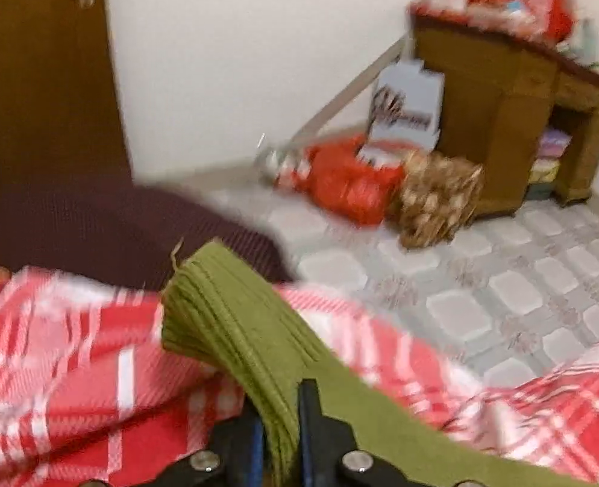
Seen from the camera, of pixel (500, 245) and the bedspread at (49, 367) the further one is pixel (500, 245).
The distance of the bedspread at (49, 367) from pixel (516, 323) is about 1221 millimetres.
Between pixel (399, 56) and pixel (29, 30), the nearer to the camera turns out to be pixel (29, 30).
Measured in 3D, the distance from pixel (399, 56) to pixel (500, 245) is 897 millimetres.
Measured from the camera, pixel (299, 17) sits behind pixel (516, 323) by 201 millimetres.
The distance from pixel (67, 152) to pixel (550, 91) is 1850 millimetres.
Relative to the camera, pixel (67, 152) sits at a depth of 1171 millimetres.
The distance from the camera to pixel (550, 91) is 1114 millimetres.
